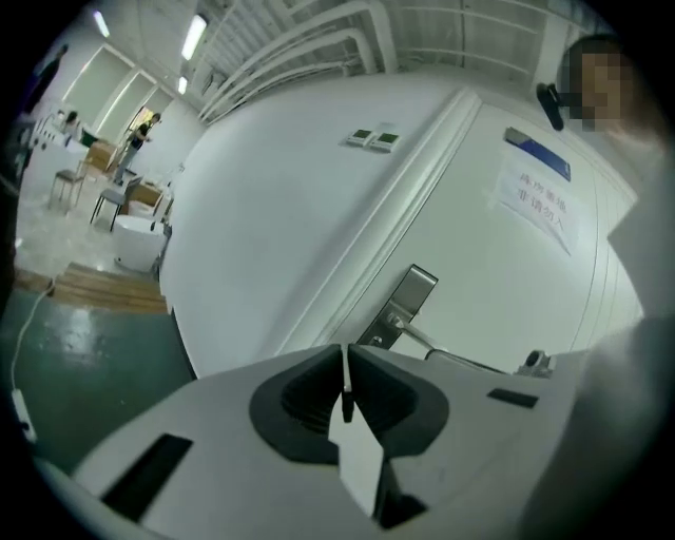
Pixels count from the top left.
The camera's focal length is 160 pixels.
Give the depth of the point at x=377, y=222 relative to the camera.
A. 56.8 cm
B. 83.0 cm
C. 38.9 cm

C

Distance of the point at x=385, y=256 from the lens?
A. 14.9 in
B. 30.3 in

A

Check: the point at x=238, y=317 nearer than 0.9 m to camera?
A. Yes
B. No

A

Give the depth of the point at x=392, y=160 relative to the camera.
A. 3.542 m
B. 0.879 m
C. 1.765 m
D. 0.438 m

D

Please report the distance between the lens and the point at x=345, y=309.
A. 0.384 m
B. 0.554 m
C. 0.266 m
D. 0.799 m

A

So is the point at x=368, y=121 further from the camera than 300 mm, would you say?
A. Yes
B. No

A

